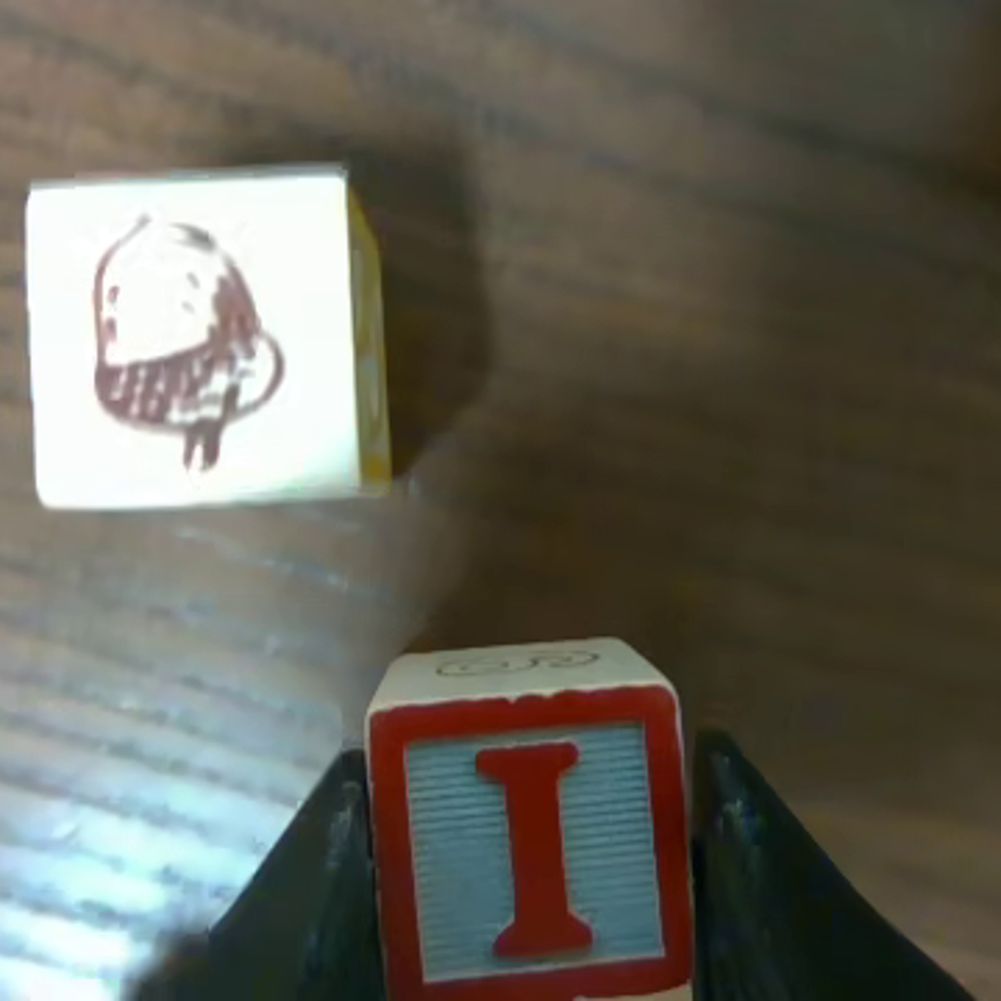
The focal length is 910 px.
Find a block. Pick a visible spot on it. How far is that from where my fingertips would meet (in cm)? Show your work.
Where the fingertips would meet: at (509, 827), depth ≈ 9.5 cm
Block: at (201, 273), depth ≈ 8.3 cm
Forward = object depth - fingertip depth = 8.3 - 9.5 = -1.2 cm
Right of the fingertips ≈ -2.8 cm
Down from the fingertips ≈ -5.5 cm
Total distance = sqrt(forward^2 + right^2 + down^2) = sqrt((-1.2)^2 + (-2.8)^2 + (-5.5)^2) = 6.3 cm
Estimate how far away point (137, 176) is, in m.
0.113
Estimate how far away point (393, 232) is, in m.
0.115
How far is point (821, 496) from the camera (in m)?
0.116
